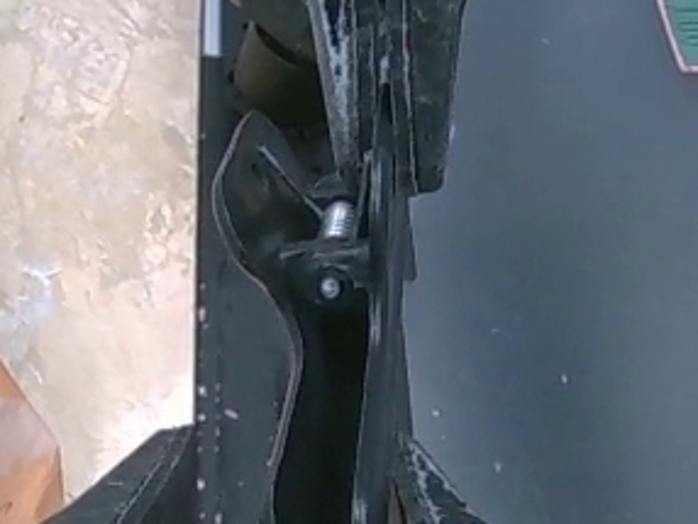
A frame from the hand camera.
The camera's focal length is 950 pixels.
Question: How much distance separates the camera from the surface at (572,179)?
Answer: About 24.6 inches from the camera.

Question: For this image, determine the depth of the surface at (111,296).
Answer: About 19.0 inches.

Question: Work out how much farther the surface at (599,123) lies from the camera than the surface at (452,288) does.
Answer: Just about 4.5 inches.

